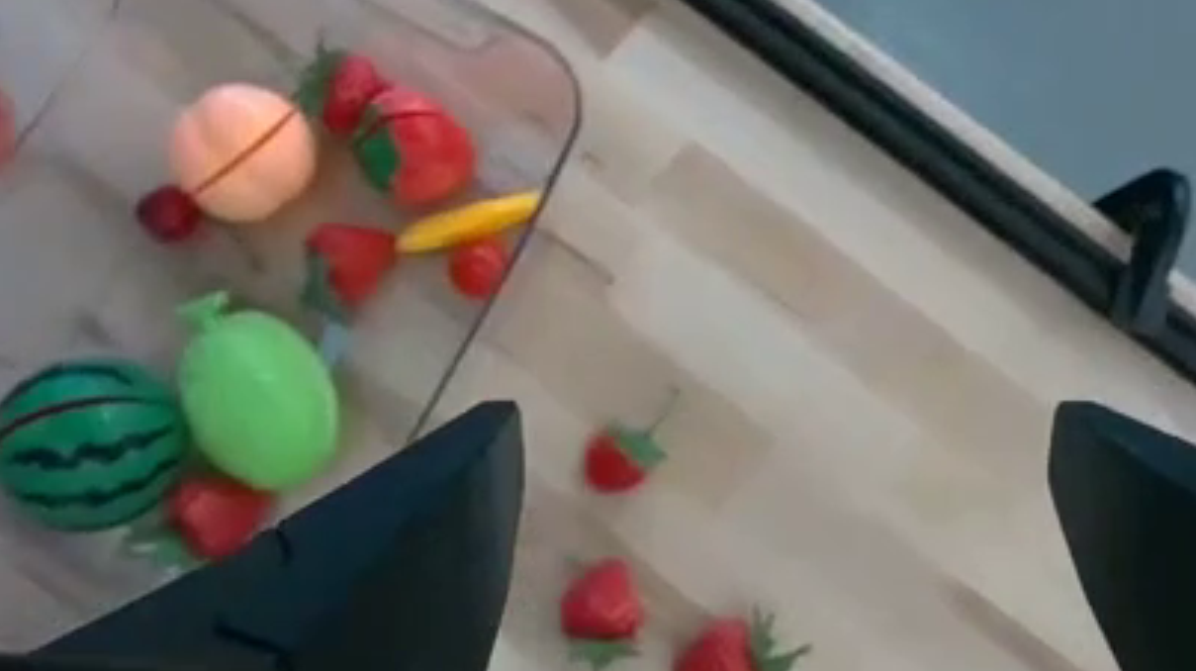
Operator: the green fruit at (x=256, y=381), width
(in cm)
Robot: About 5.5 centimetres across.
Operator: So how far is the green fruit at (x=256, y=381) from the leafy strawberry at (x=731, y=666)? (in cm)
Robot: roughly 20.8 centimetres
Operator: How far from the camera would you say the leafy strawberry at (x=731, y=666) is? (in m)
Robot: Estimated at 0.370 metres.
